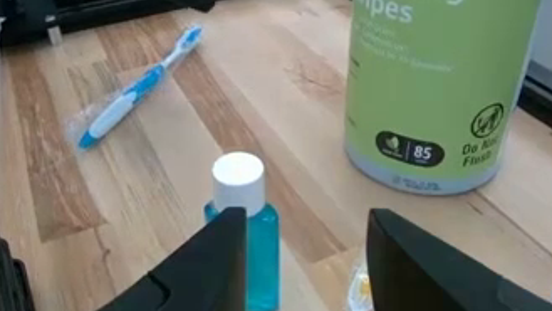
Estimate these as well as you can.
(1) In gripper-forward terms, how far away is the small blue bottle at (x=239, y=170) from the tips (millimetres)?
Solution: 119 millimetres.
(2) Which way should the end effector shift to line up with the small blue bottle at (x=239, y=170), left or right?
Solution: Left.
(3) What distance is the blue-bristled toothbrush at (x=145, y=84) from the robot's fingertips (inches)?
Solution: 14.5 inches.
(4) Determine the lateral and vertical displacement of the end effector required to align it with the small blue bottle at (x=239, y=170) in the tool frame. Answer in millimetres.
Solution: Left: 17 millimetres / down: 41 millimetres.
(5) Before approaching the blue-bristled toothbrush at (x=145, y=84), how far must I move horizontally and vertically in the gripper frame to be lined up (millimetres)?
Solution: Left: 103 millimetres / down: 65 millimetres.
